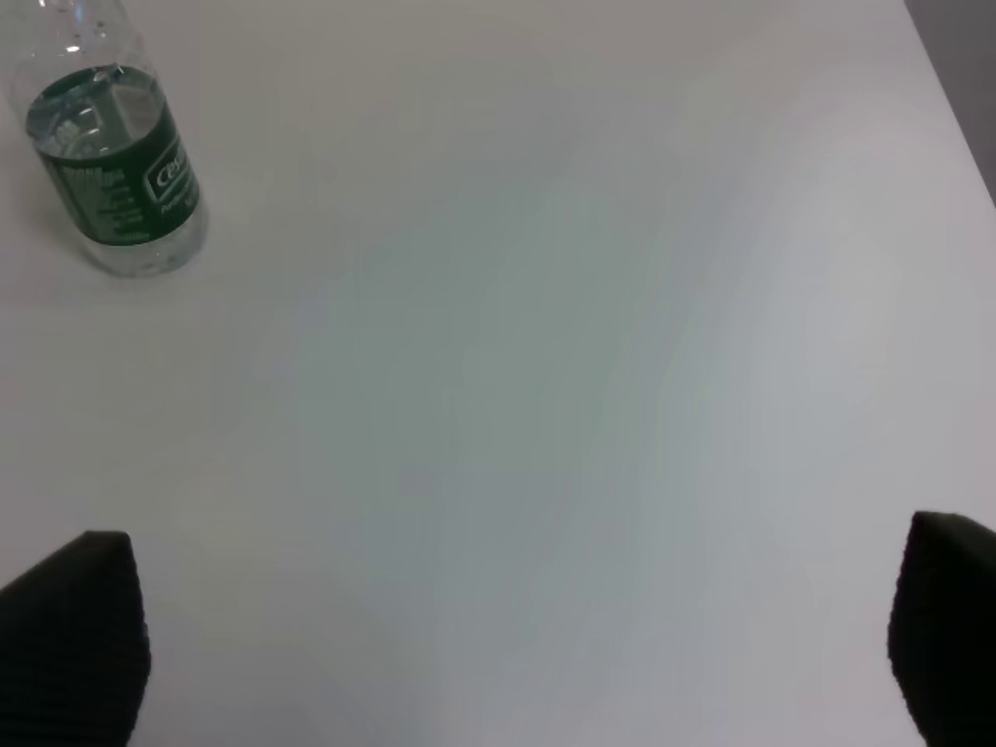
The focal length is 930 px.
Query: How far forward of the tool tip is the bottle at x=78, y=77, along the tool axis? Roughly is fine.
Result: 0.29 m in the pointing direction.
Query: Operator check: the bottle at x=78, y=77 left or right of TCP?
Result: From what I can see, left.
